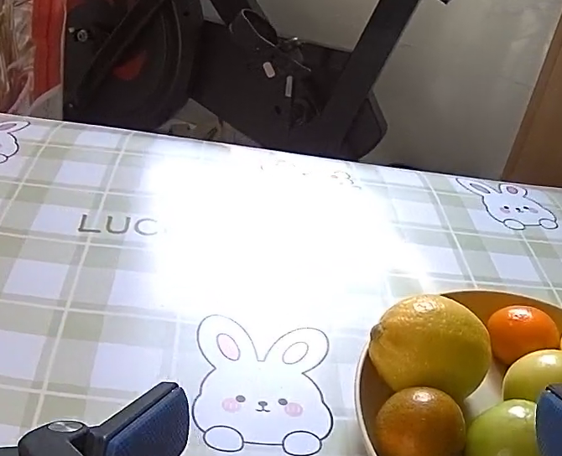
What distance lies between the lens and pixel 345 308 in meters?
0.370

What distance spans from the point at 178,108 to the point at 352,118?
374mm

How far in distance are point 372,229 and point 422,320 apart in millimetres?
171

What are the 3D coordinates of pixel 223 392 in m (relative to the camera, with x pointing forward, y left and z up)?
(0.304, 0.030, -0.081)

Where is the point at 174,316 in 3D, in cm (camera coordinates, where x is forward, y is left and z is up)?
(34.1, 6.0, -4.8)

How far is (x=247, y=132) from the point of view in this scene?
121.0cm

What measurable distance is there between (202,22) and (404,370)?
1.009 meters

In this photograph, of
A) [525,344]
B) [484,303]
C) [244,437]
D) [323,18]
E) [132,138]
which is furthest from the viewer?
[323,18]

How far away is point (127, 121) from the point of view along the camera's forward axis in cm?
128.8

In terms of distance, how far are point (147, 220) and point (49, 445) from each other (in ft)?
1.068

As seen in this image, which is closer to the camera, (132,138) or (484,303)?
(484,303)

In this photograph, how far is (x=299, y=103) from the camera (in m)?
1.112

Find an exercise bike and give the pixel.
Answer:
(240,71)

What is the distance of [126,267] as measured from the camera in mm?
369

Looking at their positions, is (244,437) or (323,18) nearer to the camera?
(244,437)

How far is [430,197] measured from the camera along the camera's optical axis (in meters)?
0.502

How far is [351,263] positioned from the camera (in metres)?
0.409

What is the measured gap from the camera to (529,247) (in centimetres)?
46.0
